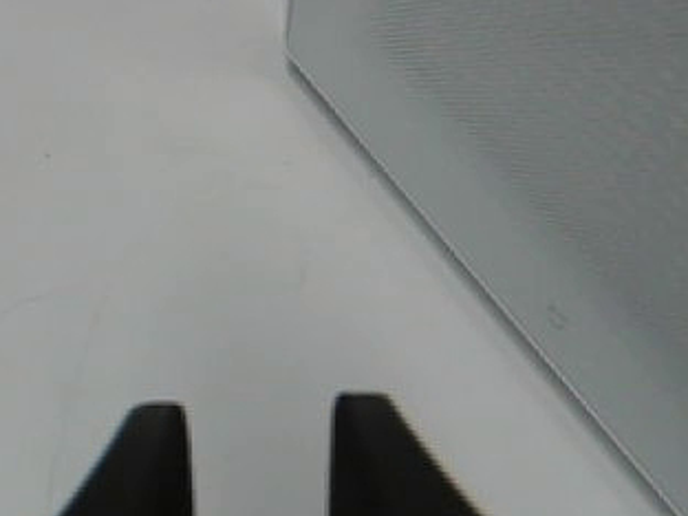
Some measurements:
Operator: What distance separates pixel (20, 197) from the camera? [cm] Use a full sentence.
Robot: The camera depth at pixel (20, 197) is 45.8 centimeters.
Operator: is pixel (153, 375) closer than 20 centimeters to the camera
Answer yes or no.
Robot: no
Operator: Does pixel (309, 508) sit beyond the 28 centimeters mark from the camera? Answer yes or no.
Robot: yes
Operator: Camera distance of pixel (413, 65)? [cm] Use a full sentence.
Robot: The distance from the camera to pixel (413, 65) is 42.0 centimeters.
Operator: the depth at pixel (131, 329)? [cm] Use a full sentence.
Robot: The distance between the lens and pixel (131, 329) is 42.9 centimeters.
